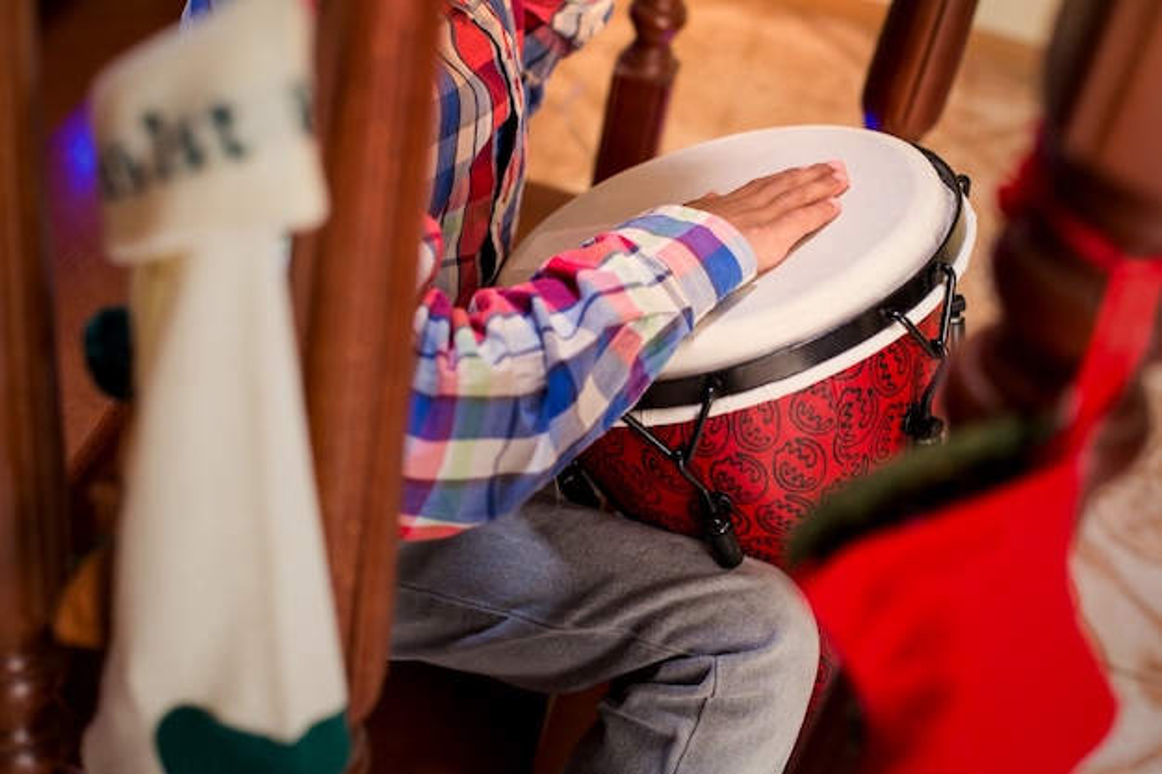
camera depth of the djembe drum at pixel (784,338):
117.8 centimetres
camera depth of the white drumhead at pixel (812,271):
121.0 centimetres
camera depth of the surface at (171,112):
81.4 centimetres
camera depth of the surface at (572,25):
158.6 centimetres
